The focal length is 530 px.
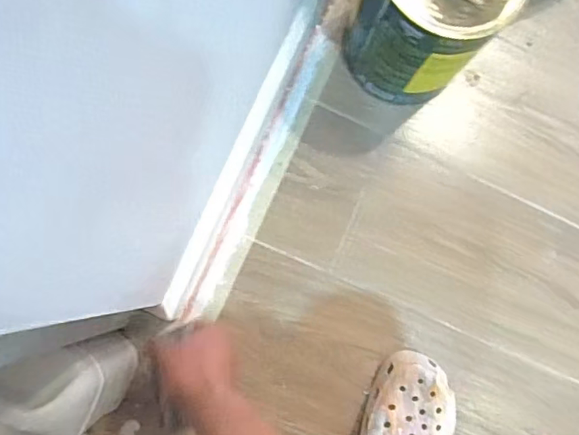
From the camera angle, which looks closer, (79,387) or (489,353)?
(79,387)

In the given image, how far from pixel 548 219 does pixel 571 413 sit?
0.27 m

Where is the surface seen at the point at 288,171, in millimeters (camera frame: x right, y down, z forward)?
(0, -60, 715)

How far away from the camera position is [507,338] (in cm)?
71.1

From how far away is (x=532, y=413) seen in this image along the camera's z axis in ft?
2.29

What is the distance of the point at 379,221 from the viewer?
0.71 meters

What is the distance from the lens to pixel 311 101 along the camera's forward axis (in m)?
0.73

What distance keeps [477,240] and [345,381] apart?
0.26 metres

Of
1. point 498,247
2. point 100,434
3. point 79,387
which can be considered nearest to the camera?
point 79,387

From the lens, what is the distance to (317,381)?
679 mm

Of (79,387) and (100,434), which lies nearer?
(79,387)

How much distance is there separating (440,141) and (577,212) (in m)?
0.23

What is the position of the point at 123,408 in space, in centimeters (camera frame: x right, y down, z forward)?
(-20.4, 23.8, 66.7)

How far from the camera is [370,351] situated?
27.09 inches

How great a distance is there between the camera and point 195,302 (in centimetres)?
68.1

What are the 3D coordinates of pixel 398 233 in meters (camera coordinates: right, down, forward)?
(0.149, 0.022, 0.711)

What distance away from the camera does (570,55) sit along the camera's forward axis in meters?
0.77

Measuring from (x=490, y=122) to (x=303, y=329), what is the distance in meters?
0.38

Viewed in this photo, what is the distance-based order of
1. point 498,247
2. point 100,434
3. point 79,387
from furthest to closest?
point 498,247 → point 100,434 → point 79,387

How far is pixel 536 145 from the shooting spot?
0.73m

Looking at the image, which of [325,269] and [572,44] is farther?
[572,44]

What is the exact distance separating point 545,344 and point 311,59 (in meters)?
0.51

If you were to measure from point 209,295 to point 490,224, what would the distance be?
15.33 inches
